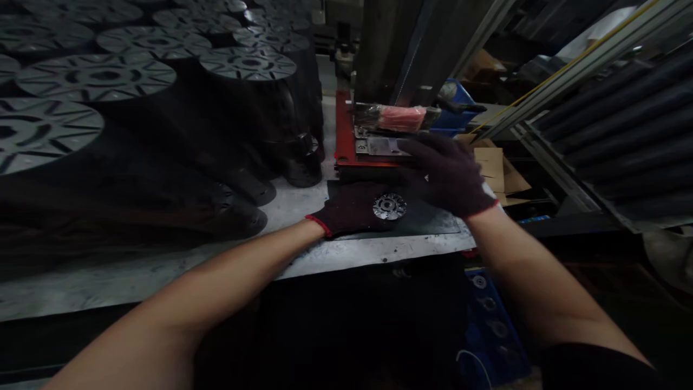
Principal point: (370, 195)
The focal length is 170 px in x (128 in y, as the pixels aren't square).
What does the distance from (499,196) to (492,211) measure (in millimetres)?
446

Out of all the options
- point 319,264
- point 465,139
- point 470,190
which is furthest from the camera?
point 465,139

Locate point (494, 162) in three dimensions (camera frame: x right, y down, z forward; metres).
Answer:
(0.466, -0.163, 0.638)

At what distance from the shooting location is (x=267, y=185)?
0.30 m

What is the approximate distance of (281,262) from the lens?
0.24 meters

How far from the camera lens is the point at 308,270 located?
27.7 centimetres

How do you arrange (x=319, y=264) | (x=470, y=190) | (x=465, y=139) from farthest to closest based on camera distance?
(x=465, y=139) → (x=319, y=264) → (x=470, y=190)

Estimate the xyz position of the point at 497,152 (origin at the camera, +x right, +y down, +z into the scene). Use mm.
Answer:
(488, -220, 652)

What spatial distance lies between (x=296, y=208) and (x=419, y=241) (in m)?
0.26

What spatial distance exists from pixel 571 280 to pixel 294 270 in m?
0.38

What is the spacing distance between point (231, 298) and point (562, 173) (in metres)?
0.97

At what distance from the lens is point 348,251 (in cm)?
30.2

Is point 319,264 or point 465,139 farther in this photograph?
point 465,139

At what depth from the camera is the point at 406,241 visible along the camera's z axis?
1.077ft

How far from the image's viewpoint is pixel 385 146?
0.28 metres

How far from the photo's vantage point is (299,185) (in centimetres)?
34.7

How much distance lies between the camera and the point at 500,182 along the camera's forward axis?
62.3 centimetres

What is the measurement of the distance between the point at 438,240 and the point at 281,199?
1.090 feet

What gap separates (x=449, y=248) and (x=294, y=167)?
1.152ft

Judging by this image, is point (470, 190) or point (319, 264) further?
point (319, 264)

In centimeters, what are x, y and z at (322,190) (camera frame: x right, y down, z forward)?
(-10.2, -1.5, 36.1)

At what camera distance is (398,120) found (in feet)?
0.82
